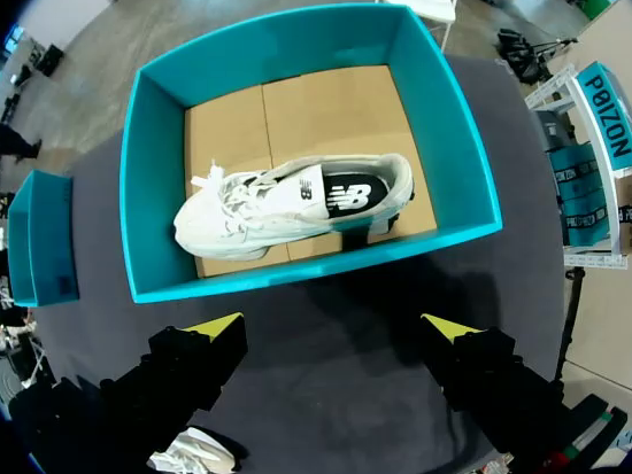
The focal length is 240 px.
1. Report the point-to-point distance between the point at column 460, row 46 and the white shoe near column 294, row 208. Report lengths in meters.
About 1.891 metres
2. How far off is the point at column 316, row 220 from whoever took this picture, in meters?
About 0.211 metres
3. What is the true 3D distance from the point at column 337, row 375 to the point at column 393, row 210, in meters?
About 0.257 metres
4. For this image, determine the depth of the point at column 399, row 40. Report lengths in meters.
About 0.242 metres
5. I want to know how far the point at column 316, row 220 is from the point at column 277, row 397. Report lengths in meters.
About 0.301 metres
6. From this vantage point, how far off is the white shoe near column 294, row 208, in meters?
About 0.218 metres
